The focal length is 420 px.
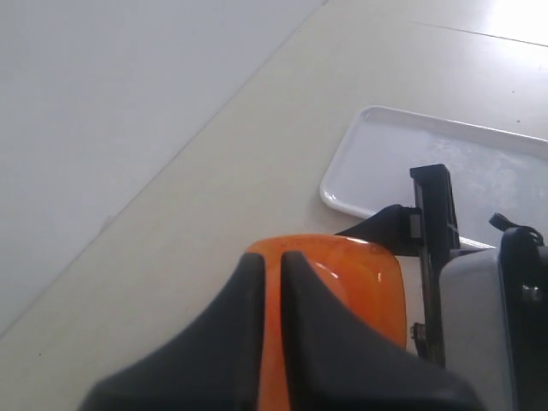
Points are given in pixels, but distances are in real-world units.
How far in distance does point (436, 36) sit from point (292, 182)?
0.377 m

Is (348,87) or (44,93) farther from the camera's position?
(348,87)

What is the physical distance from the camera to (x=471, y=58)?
63.0 cm

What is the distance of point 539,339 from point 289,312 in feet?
0.345

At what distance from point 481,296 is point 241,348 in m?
0.122

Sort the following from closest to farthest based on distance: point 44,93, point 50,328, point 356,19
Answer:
point 44,93 → point 50,328 → point 356,19

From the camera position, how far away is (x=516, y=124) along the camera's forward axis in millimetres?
529

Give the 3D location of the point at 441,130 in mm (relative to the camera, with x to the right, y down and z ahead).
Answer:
(213, -71, 534)

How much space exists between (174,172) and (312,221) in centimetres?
19.6

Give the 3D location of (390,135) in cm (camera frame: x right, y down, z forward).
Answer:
(15.1, -6.5, 53.9)

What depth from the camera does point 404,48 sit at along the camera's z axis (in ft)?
2.192

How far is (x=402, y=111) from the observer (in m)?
0.558

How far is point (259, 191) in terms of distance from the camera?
1.662 ft

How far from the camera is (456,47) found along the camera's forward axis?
0.652 meters

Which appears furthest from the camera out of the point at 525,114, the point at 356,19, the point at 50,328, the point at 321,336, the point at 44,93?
the point at 356,19

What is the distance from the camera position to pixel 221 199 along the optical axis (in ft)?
1.660

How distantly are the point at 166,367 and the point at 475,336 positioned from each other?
0.134m

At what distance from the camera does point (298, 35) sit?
0.729 metres

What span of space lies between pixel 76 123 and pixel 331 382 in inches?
15.94

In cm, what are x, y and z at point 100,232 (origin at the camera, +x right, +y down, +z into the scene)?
(-19.7, 5.3, 48.8)

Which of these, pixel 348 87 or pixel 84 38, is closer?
pixel 84 38

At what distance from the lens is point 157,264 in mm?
455

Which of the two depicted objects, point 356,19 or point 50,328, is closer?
point 50,328
